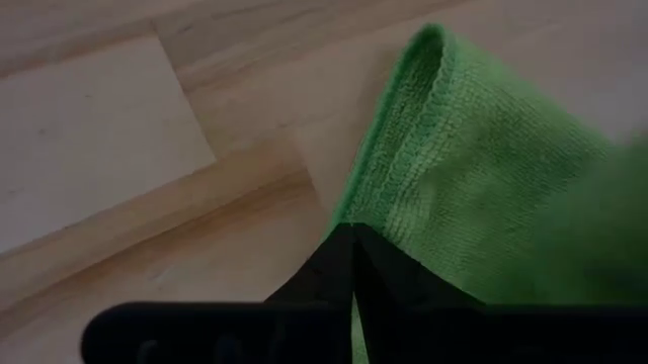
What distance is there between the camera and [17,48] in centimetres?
8.6

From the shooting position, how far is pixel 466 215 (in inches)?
4.71

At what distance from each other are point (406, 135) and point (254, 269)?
0.07 meters

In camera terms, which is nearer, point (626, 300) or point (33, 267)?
point (33, 267)

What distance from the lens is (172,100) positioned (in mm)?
97

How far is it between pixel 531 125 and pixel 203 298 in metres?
0.13

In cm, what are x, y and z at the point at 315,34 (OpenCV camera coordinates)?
(-0.4, -4.9, 10.6)

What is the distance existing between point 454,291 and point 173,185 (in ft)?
0.27

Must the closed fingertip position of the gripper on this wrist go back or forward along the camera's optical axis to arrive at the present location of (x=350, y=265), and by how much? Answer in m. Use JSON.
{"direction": "back", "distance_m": 0.034}

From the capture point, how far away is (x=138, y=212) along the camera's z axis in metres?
0.10

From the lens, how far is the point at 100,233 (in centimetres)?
9.7

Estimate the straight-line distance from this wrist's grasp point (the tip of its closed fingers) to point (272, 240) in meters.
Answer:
0.03

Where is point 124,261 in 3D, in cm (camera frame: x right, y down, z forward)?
(-6.2, 2.3, 9.9)

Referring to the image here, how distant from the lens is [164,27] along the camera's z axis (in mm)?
95

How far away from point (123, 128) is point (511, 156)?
0.419 feet

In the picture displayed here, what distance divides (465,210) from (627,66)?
108 mm

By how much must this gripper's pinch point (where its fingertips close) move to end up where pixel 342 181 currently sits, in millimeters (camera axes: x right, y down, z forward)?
(-4, -20, 6)

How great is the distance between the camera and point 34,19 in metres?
0.09

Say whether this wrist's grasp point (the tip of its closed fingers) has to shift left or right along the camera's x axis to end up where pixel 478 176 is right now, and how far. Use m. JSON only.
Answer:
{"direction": "right", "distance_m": 0.044}

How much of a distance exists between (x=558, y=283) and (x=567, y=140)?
0.189 ft

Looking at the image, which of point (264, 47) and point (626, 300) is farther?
point (626, 300)

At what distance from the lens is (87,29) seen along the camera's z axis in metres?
0.09

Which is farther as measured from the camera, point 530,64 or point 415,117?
point 530,64

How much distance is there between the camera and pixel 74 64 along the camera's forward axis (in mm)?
90

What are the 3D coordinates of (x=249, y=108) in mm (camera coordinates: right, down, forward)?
(-24, -24, 104)
